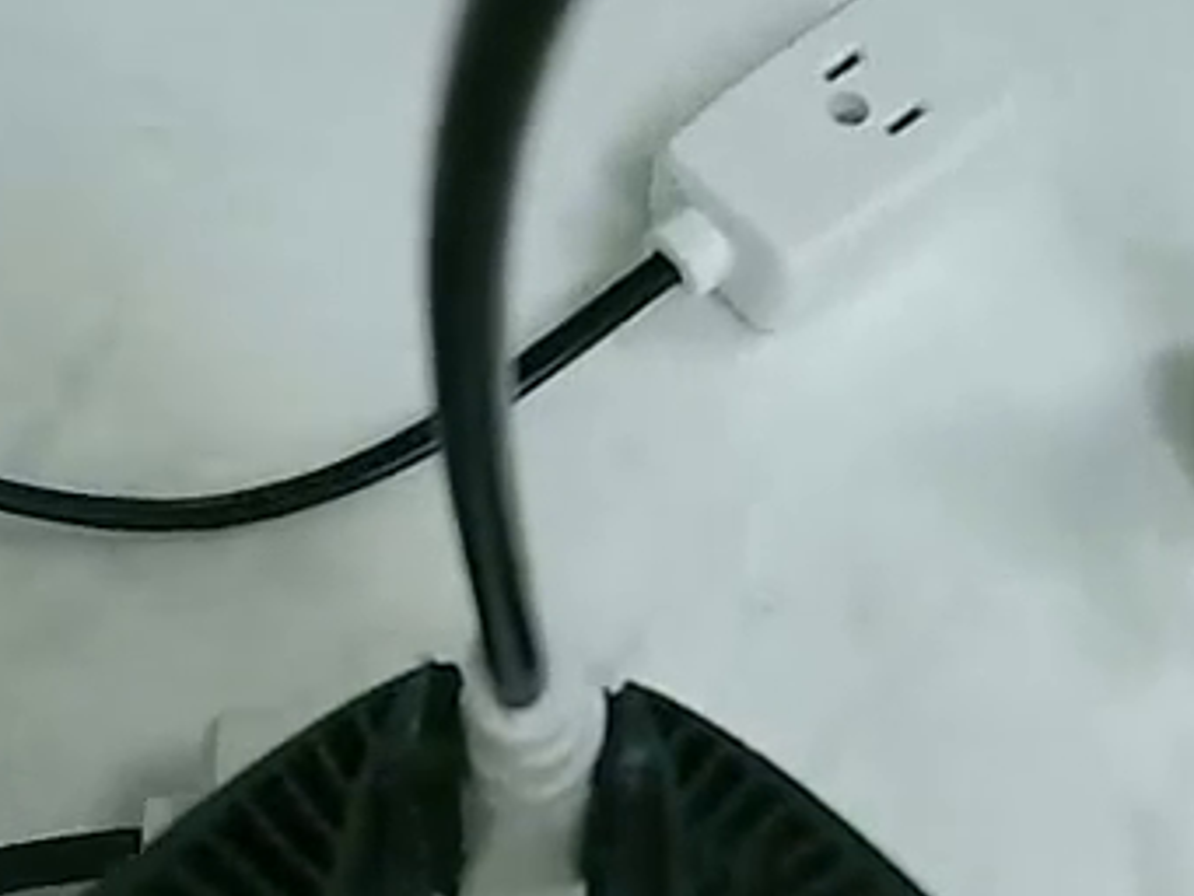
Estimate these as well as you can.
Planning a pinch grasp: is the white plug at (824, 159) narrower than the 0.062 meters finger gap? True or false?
True.

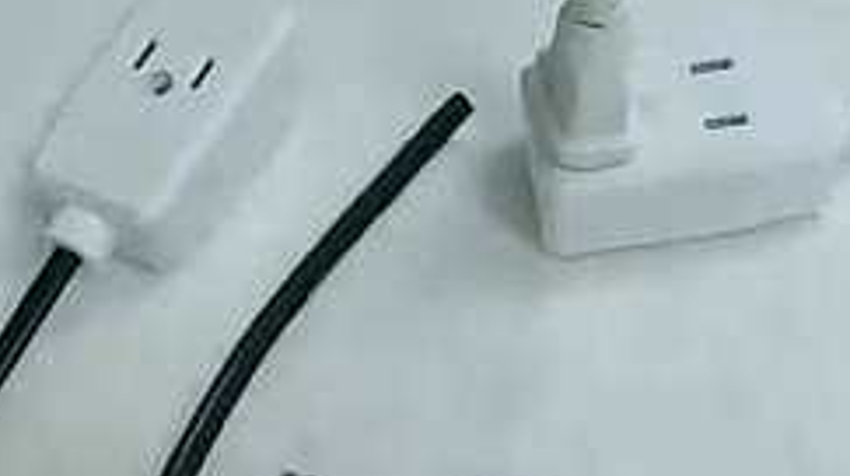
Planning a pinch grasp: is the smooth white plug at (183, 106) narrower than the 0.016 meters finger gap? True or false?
False.

